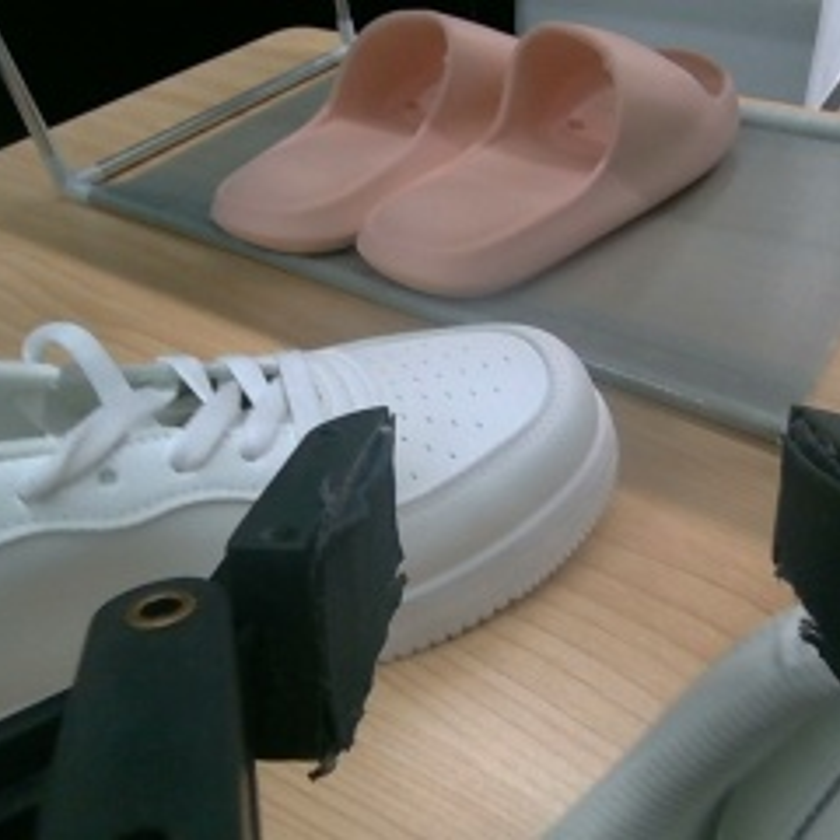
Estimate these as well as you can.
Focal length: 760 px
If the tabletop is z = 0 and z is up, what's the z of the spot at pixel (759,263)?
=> 0.0 cm
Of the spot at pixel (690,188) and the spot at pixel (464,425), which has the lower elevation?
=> the spot at pixel (690,188)
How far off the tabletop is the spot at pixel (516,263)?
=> 1.8 cm
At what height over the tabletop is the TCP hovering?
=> 12.6 cm
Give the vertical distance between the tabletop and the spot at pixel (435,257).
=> 2.6 cm
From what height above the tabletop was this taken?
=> 21.0 cm
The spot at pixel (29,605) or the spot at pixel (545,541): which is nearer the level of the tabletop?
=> the spot at pixel (545,541)
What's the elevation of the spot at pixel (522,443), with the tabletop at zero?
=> 5.3 cm
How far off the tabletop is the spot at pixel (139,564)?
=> 6.8 cm
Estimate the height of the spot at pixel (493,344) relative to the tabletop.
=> 5.7 cm
